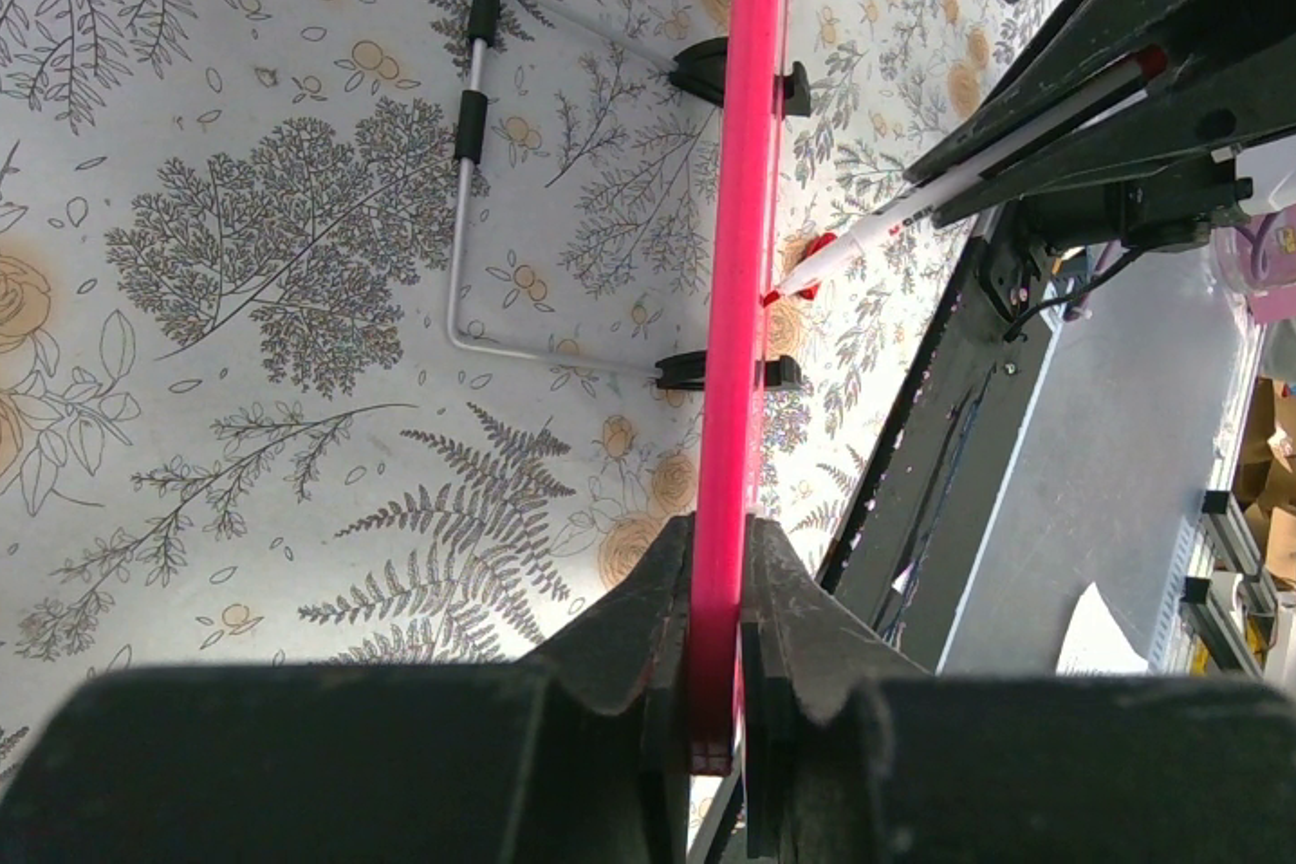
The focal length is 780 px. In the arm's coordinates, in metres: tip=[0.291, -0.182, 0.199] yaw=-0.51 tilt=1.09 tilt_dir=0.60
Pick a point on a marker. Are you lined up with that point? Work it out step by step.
Marker: pixel (907, 210)
Where the gripper would land if lowered vertically: (406, 505)
Error right in the image ≈ 0.091 m
Error up in the image ≈ 0.091 m
Image right, in the arm's axes = (cos(yaw), sin(yaw)) = (cos(-0.51), sin(-0.51)) = (0.873, -0.488)
Image up, in the arm's axes = (-sin(yaw), cos(yaw)) = (0.488, 0.873)
Move = error right * image right + error up * image up = 0.091 * (0.873, -0.488) + 0.091 * (0.488, 0.873) = (0.124, 0.035) m
New position = tip + move = (0.291, -0.182) + (0.124, 0.035) = (0.415, -0.147) m
Distance to move = sqrt(0.124^2 + 0.035^2) = 0.129 m
Lined up (within 0.02 m)? 0.129 >= 0.02, so no
